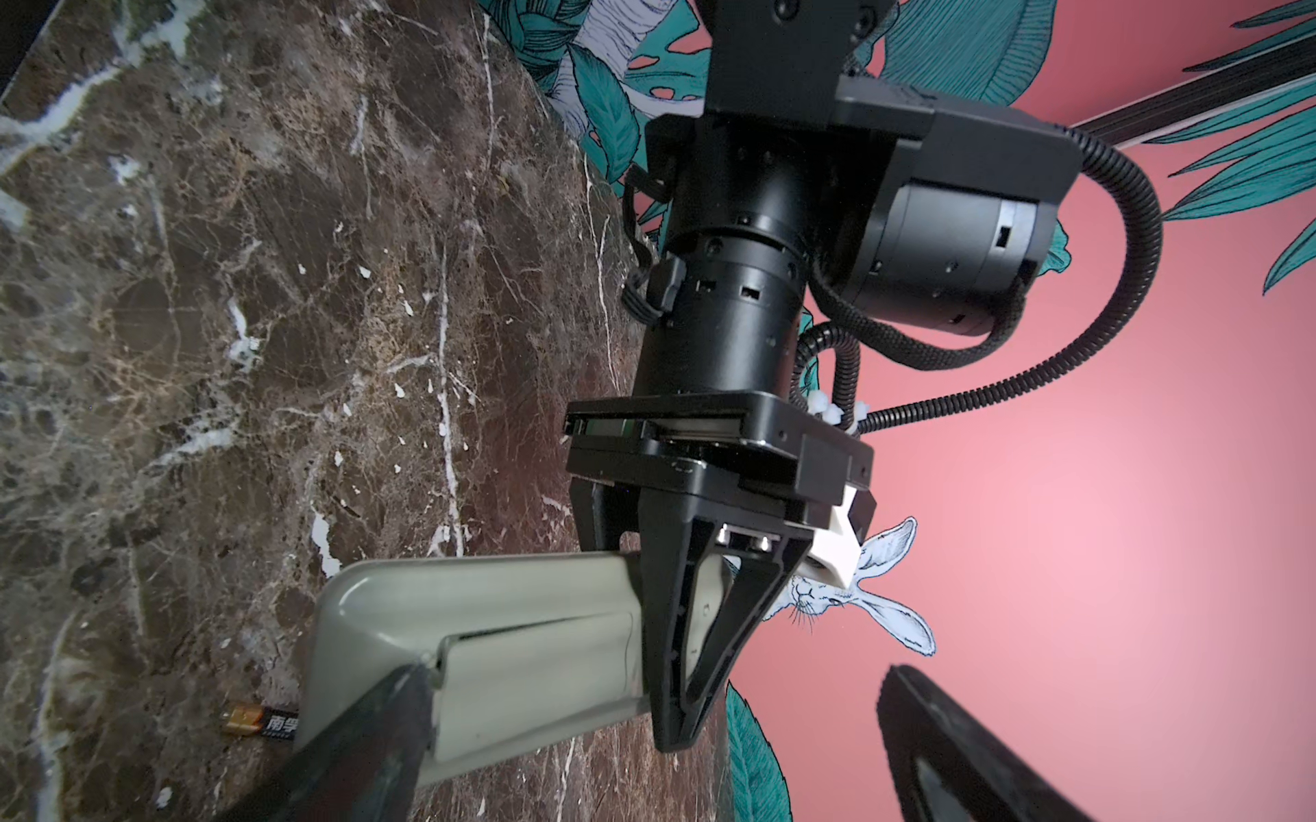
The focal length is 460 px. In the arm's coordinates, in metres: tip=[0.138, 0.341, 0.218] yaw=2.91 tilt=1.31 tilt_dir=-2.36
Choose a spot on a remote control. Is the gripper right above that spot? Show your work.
Remote control: at (497, 620)
Where the gripper would land: (494, 691)
Offset right in the image ~ -0.004 m
Offset up in the image ~ 0.014 m
Image right, in the arm's axes = (cos(yaw), sin(yaw)) = (cos(2.91), sin(2.91)) = (-0.973, 0.230)
Image up, in the arm's axes = (-sin(yaw), cos(yaw)) = (-0.230, -0.973)
Move = offset right * image right + offset up * image up = -0.004 * (-0.973, 0.230) + 0.014 * (-0.230, -0.973) = (0.001, -0.015) m
Target = tip + move = (0.138, 0.341) + (0.001, -0.015) = (0.139, 0.326) m
Length of the move = sqrt(0.001**2 + (-0.015)**2) = 0.015 m
Lined up (within 0.02 m)? 0.015 < 0.02, so yes
